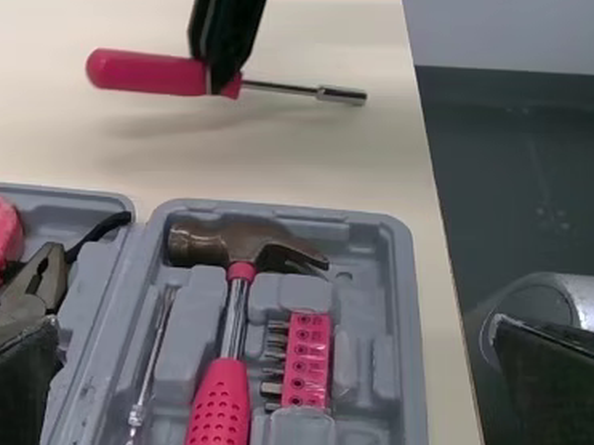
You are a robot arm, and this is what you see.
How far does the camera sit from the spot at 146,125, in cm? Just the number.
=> 38.3
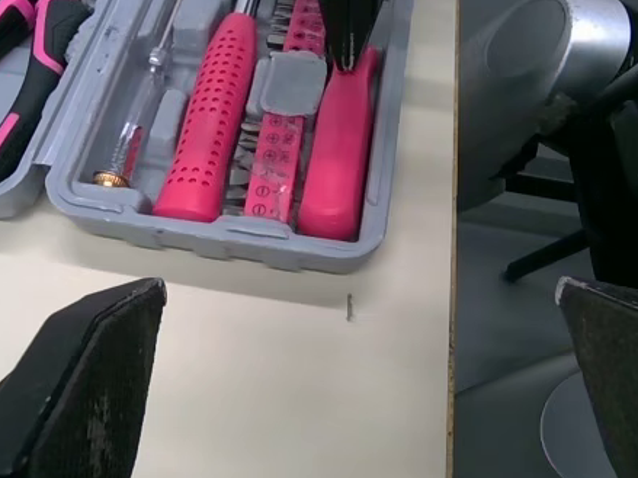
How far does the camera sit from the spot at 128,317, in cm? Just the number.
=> 8.2
